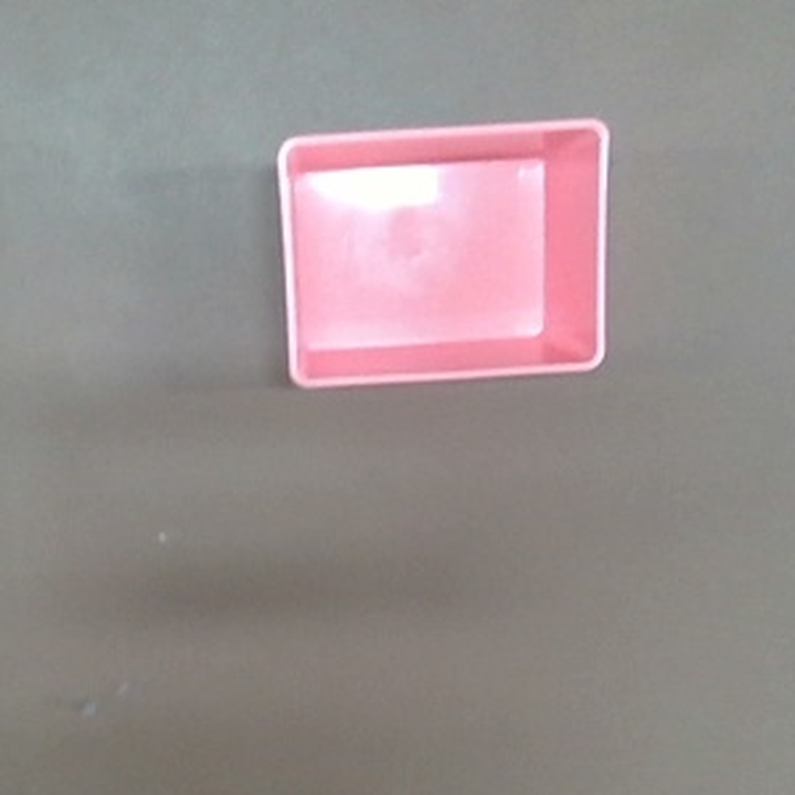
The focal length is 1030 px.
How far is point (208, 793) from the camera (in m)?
0.594
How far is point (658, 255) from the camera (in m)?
0.524
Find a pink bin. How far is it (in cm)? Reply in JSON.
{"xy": [441, 245], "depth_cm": 51.9}
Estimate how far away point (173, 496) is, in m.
0.551
